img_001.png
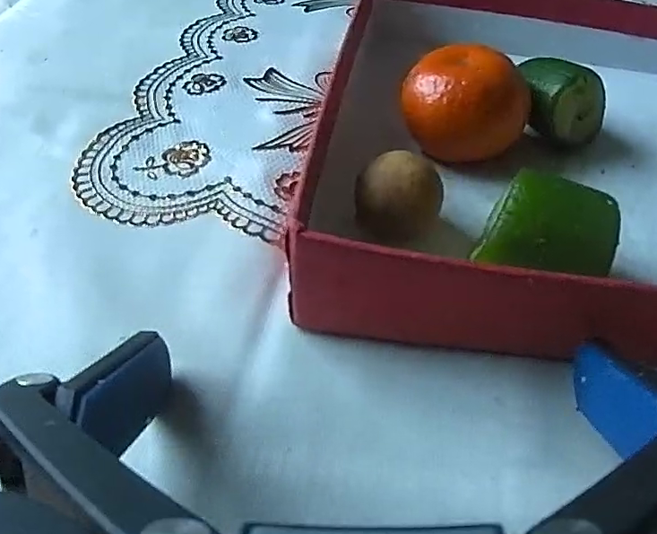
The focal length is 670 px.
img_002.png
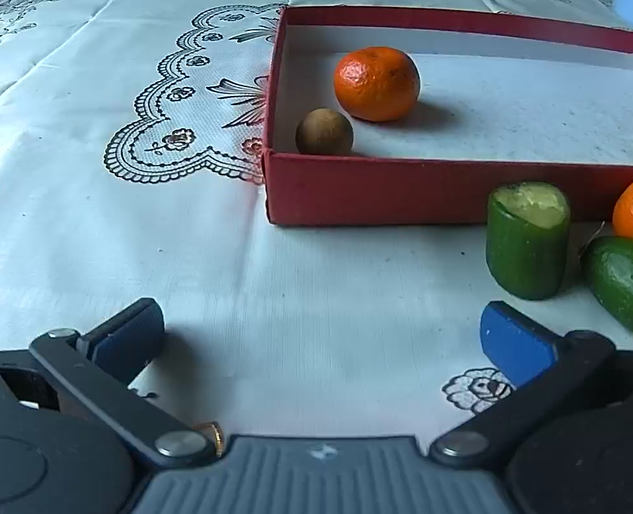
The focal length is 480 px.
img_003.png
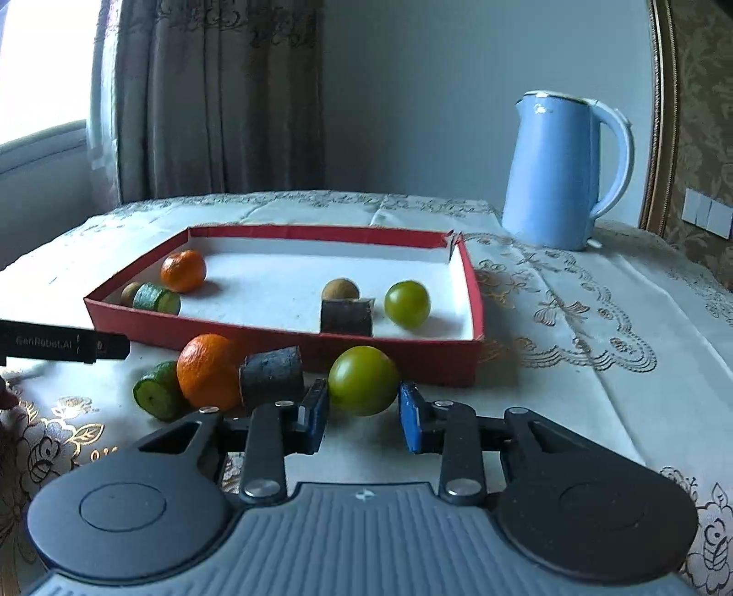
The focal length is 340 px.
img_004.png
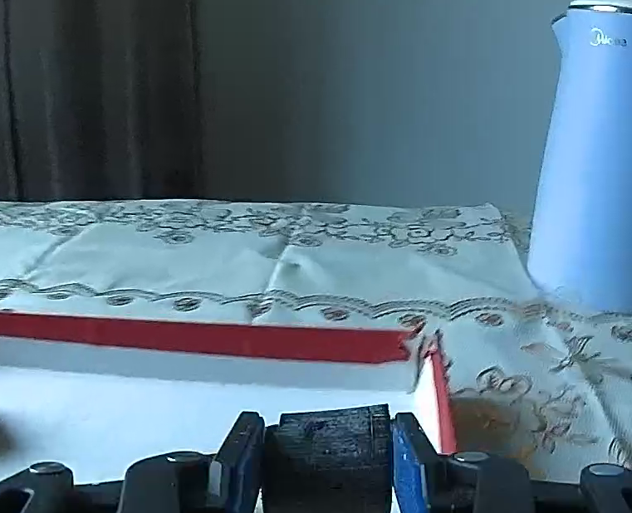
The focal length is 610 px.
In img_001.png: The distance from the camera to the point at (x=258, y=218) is 8.1 inches.
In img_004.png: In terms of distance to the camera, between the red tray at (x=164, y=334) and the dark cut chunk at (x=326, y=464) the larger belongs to the red tray.
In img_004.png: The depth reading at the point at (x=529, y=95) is 40.6 inches.
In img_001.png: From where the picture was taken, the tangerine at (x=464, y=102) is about 8.1 inches away.
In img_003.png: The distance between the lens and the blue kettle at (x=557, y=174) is 15.5 inches.
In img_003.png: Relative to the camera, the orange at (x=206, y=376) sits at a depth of 6.3 inches.
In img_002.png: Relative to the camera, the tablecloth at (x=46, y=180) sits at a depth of 8.3 inches.
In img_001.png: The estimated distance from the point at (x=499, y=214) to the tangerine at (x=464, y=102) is 2.2 inches.
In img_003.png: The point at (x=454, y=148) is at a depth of 41.7 inches.
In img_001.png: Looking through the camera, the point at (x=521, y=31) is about 11.1 inches away.
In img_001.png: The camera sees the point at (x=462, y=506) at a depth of 5.4 inches.
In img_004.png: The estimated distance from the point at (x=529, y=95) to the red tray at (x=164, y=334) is 35.6 inches.
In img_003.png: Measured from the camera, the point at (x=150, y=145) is 28.7 inches away.
